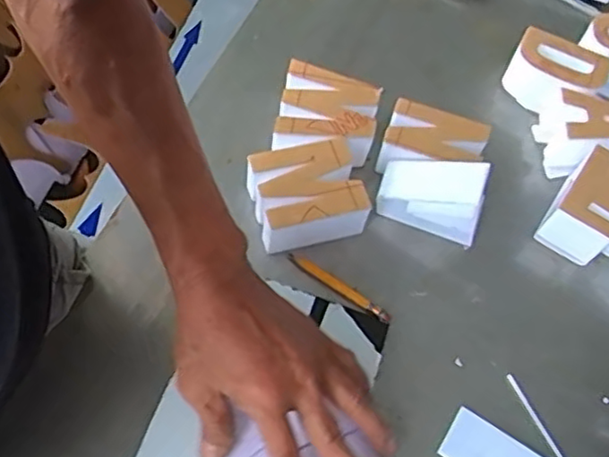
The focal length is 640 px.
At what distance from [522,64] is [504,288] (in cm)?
21.5

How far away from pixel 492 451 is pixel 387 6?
0.46 m

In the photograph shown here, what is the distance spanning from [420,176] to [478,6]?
270 millimetres

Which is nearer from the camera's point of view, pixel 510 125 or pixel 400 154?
pixel 400 154

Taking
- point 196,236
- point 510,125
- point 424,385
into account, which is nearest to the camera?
point 196,236

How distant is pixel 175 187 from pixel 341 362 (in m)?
0.16

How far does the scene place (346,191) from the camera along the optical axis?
0.50m

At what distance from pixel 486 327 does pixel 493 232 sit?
109 mm

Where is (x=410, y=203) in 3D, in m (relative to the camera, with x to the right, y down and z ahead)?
(0.086, -0.020, 0.521)

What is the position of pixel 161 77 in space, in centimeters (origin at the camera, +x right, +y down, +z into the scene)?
(-8.6, -9.1, 38.1)

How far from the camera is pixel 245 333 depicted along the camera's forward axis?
1.278 feet

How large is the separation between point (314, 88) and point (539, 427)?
321 millimetres

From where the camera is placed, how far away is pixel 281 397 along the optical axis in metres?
0.38

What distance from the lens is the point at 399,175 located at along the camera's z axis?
0.53 metres

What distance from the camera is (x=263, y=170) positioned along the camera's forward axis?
0.51 m

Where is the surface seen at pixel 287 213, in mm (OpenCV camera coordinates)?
(-13, -11, 489)

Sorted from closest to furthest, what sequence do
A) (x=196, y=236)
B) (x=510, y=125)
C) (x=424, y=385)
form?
(x=196, y=236) < (x=424, y=385) < (x=510, y=125)

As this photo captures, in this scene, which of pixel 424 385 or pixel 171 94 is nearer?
pixel 171 94

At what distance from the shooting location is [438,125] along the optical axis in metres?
0.54

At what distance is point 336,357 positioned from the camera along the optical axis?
0.43 m

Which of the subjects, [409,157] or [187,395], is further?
[409,157]

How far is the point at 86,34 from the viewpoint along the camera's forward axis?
0.36 m

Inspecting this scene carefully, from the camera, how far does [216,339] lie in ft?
1.27
